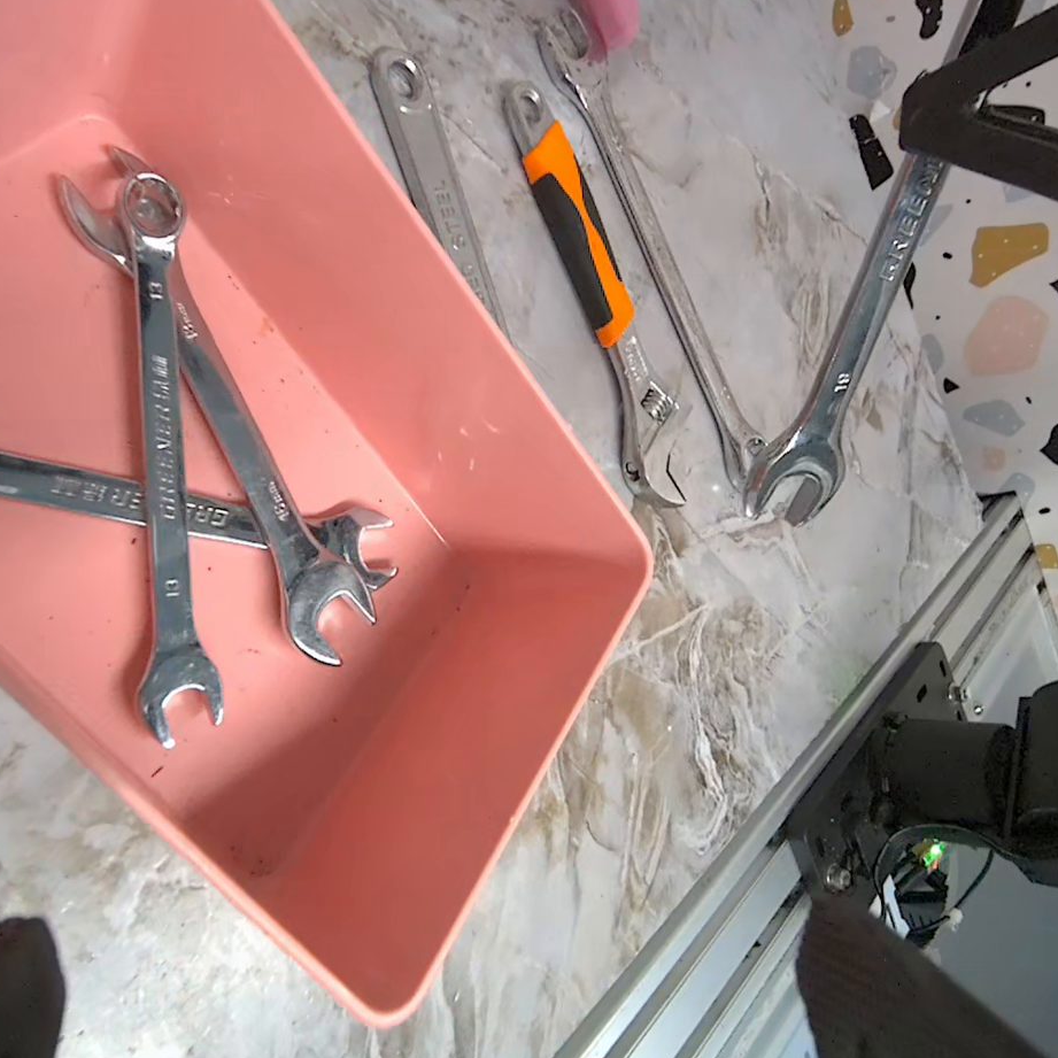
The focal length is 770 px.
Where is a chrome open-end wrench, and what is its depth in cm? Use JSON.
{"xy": [149, 208], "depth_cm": 25.0}
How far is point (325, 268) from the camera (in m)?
0.24
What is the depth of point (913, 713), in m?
0.48
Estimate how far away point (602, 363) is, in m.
0.38
